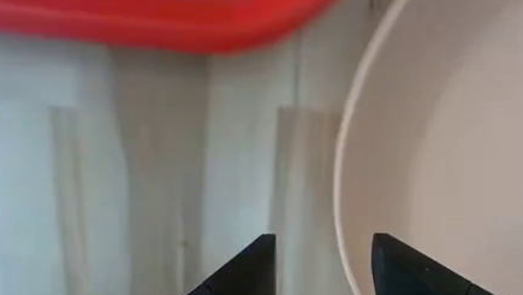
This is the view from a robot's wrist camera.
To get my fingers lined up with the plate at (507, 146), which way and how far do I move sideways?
Right: 10.0 cm.

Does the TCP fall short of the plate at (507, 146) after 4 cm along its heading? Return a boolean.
True

